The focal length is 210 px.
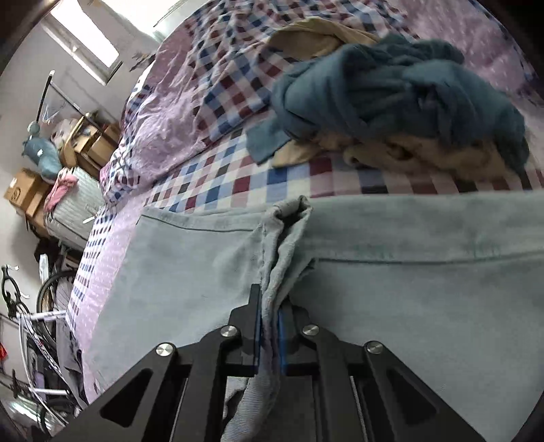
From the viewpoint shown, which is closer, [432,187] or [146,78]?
[432,187]

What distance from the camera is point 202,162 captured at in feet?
1.183

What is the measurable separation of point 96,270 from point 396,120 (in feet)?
2.271

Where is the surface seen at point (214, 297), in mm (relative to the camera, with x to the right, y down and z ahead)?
(-46, 53, 167)

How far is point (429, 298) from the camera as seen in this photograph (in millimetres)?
88

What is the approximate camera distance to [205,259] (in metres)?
0.194

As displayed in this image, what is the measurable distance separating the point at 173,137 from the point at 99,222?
527 millimetres

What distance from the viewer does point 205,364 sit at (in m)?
0.058

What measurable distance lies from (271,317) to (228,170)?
24.1 centimetres

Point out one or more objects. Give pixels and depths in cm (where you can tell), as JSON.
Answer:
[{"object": "checked bed", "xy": [237, 190], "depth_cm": 25.1}, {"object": "teal garment", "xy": [390, 88], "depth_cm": 11.3}, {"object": "bicycle", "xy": [42, 343]}]

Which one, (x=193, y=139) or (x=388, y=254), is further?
(x=193, y=139)

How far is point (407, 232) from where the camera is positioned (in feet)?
0.355

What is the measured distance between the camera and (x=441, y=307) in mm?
81

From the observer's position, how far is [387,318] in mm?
97

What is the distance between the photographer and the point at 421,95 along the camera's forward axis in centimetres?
9.9

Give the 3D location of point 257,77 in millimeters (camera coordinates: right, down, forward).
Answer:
(-20, -294, 310)

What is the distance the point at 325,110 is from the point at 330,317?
14.6 centimetres

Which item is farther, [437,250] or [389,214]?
[389,214]
